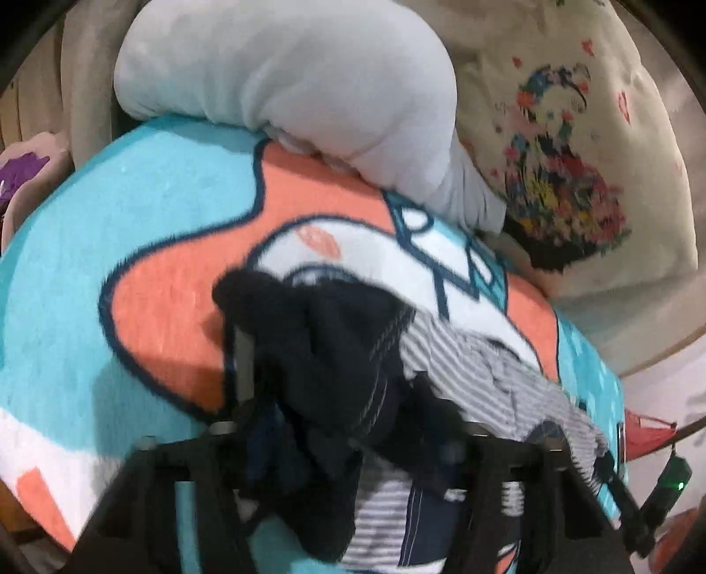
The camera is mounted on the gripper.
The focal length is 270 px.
Could you estimate how far the white bolster pillow @ 283,75 is from the camera?
Answer:
5.5 inches
Could you estimate how far point 546,178 is from the camera?
Answer:
7.0 inches
Could you estimate how far point 518,242 is from the camera?
Answer:
10.4 inches
Could you estimate how far point 472,232 is from the camera?
Answer:
11.2 inches
